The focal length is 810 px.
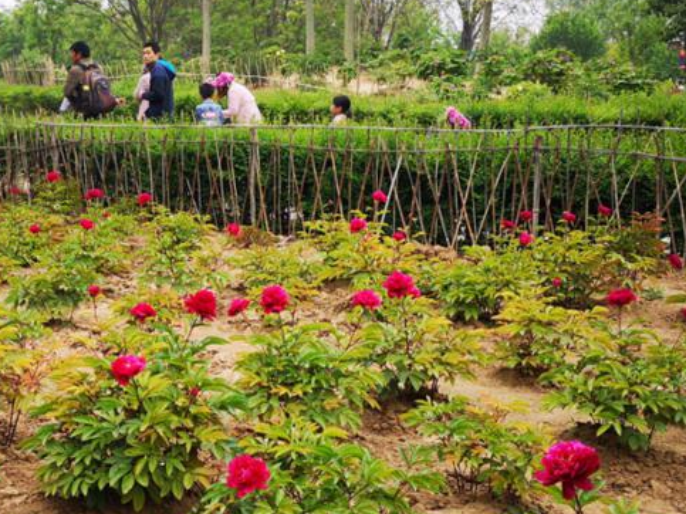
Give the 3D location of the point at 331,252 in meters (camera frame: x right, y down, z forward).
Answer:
(-0.11, -0.04, 6.49)

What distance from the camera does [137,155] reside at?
9.62 m

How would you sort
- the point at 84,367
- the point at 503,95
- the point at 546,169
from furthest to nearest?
the point at 503,95, the point at 546,169, the point at 84,367

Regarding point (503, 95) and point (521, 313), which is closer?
point (521, 313)

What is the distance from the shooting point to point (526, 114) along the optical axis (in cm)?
1091

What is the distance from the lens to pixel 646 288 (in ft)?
21.3

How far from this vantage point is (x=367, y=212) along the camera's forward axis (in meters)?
8.41

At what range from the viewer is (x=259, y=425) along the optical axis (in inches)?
116

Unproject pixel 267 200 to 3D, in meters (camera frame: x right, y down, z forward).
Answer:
(-0.86, -0.63, 9.11)

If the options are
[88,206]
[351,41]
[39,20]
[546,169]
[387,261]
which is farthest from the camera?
[39,20]

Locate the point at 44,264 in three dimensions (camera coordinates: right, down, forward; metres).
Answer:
(-2.34, 0.06, 6.11)

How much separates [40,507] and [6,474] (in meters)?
0.35

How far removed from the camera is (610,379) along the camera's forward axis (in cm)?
401

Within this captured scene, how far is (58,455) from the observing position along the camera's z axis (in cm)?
322

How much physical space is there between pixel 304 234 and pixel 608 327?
3203 millimetres

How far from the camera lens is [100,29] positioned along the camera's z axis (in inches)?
1700

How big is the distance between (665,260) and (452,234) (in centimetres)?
186

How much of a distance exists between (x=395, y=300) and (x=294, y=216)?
3.90m

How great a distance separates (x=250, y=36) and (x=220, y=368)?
36.0 meters

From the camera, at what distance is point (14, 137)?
402 inches

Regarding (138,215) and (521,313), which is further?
(138,215)

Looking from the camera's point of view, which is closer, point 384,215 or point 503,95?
point 384,215

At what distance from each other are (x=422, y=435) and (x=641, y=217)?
3.78m
